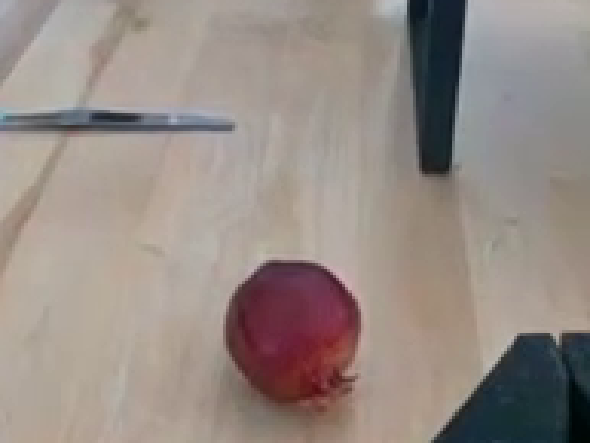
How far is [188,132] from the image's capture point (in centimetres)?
50.7

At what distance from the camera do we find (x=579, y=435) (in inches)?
3.17

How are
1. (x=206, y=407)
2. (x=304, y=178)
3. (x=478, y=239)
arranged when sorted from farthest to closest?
(x=304, y=178)
(x=478, y=239)
(x=206, y=407)

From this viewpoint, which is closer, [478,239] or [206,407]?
[206,407]

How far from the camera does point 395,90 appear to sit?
1.817ft

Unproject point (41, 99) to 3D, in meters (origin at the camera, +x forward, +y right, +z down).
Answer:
(0.533, -0.127, -0.063)

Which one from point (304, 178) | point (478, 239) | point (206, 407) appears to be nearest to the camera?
point (206, 407)

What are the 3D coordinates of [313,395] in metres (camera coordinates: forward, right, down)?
(0.341, 0.008, 0.059)

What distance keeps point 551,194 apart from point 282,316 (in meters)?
0.190

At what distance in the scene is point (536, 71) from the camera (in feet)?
1.916

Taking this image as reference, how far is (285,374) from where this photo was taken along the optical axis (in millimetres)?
334

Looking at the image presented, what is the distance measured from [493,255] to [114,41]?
280 millimetres

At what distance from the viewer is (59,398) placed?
1.161 feet

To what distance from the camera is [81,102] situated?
531mm

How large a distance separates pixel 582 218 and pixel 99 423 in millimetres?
236

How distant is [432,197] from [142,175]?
0.135 m

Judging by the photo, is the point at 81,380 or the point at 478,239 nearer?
the point at 81,380

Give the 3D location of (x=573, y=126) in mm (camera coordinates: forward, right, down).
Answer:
(526, 153, -52)

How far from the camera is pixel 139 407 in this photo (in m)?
0.351

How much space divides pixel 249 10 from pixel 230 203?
22.5cm

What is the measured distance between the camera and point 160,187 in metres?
0.467

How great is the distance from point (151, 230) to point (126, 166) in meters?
0.056
